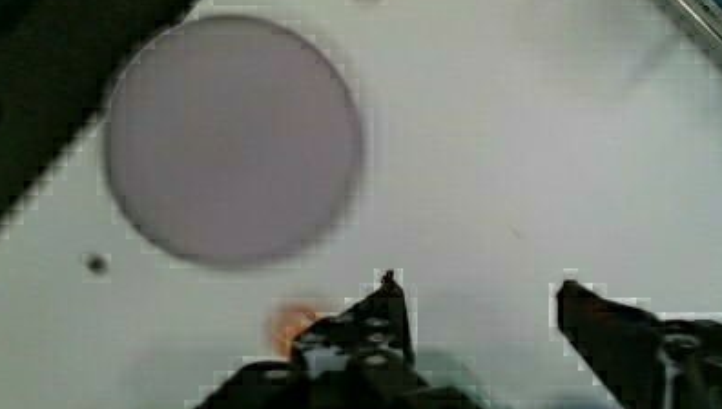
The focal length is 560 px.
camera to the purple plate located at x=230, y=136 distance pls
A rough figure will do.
~52 cm.
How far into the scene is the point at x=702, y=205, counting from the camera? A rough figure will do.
~58 cm.
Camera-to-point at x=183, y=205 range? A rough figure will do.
~53 cm.
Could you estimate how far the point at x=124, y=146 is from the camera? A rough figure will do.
~51 cm.
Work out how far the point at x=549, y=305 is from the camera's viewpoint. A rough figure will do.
~57 cm.
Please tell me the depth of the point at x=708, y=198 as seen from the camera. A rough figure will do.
~58 cm.
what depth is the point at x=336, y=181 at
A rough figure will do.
~55 cm.
